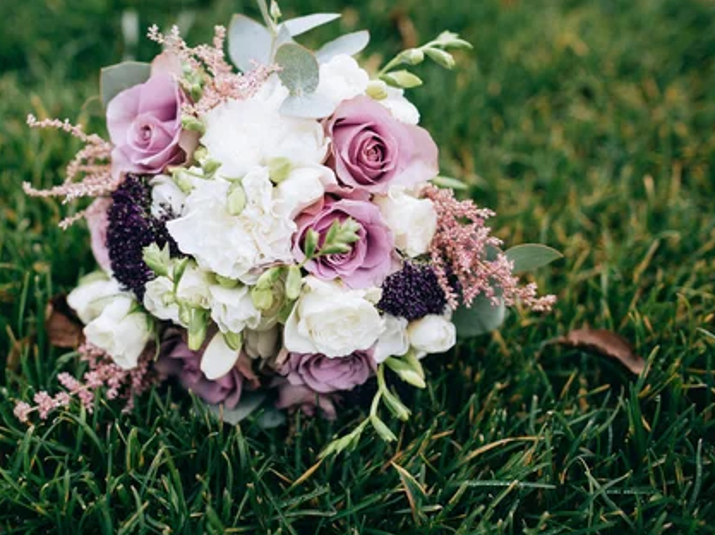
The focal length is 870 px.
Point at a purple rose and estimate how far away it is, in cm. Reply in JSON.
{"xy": [379, 148], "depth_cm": 41.8}
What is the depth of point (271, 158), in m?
0.401
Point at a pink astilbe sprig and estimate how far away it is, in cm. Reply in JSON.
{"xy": [95, 384], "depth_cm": 46.2}
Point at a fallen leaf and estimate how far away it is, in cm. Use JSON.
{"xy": [604, 347], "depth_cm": 50.4}
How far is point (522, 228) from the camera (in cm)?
60.3
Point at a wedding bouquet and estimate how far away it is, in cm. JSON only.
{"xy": [273, 228], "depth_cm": 39.7}
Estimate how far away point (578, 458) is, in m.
0.451
